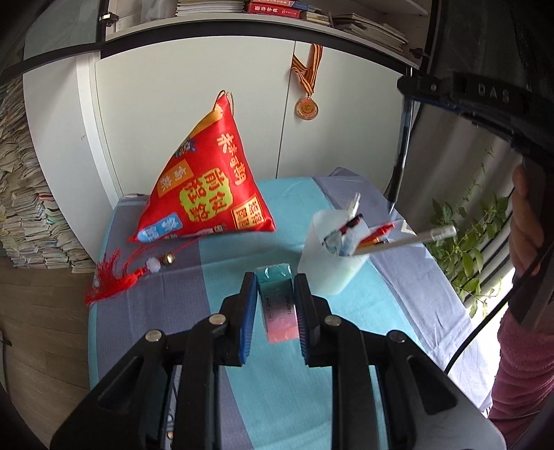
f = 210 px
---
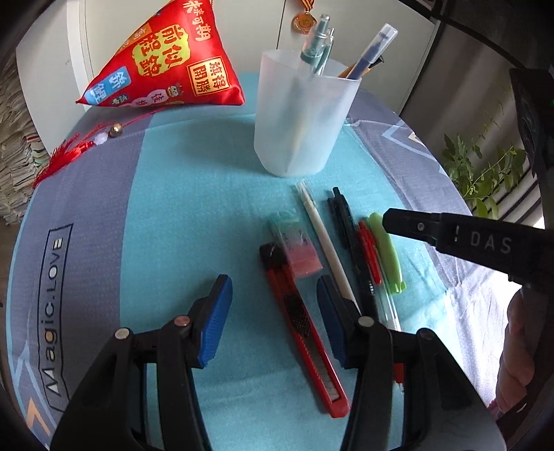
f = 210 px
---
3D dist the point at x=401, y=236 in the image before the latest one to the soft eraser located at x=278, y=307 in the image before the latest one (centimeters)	34.6
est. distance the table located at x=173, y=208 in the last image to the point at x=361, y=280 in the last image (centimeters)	14.6
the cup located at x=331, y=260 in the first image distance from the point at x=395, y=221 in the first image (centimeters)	27.7
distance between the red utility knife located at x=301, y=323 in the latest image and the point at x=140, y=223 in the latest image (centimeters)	13.4
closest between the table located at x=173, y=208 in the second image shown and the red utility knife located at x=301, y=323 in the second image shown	red utility knife
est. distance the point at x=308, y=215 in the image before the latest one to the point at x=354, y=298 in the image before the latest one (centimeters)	17.0
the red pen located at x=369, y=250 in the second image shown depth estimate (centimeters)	14.3
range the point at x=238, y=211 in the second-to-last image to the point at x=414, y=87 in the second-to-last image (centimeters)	24.6
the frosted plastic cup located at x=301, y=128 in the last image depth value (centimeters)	14.2
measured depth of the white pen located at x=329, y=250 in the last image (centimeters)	14.3
